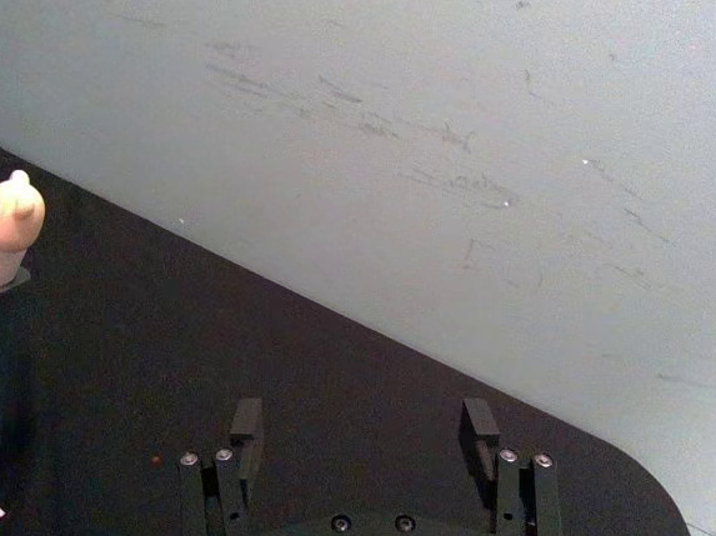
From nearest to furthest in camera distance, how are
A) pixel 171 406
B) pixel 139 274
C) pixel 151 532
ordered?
pixel 151 532 → pixel 171 406 → pixel 139 274

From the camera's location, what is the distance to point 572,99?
1.152 ft

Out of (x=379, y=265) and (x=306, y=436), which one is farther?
(x=379, y=265)

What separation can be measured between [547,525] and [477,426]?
37 millimetres

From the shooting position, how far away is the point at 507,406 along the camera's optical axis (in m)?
0.418

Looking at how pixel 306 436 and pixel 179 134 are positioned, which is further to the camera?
pixel 179 134

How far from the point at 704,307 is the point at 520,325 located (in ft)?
0.440

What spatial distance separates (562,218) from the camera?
1.260 feet

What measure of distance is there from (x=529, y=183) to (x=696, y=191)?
11.3cm

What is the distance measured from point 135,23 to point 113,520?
1.249 feet

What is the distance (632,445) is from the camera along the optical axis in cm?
44.2

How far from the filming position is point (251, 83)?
1.322ft

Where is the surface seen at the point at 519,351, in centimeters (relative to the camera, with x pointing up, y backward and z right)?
(-7.3, -43.3, 14.0)

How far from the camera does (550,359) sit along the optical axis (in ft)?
1.408

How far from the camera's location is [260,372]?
0.354m

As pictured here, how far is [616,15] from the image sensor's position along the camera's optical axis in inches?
12.85

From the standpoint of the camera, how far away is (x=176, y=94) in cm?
42.2

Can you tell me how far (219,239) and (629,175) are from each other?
0.347m

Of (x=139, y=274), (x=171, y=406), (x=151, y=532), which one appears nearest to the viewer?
(x=151, y=532)

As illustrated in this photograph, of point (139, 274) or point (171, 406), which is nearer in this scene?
point (171, 406)

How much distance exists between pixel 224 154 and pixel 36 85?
202 mm

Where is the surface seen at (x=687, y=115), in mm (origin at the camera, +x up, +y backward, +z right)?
(104, -338, 224)

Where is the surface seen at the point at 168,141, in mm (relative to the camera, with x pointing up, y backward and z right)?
(116, -441, -174)
